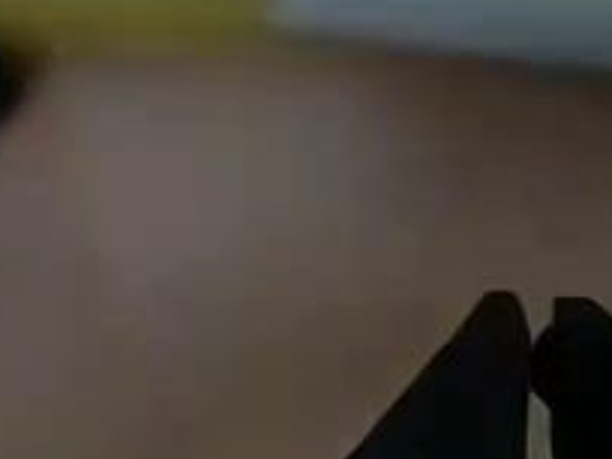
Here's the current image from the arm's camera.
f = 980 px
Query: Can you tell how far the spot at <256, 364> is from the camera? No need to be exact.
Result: It's 13 centimeters away.
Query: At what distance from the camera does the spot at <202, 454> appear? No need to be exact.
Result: It's about 13 centimeters away.
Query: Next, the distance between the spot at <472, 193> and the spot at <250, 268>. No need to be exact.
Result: It comes to 3 centimeters.
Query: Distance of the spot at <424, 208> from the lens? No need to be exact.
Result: Close to 12 centimeters.
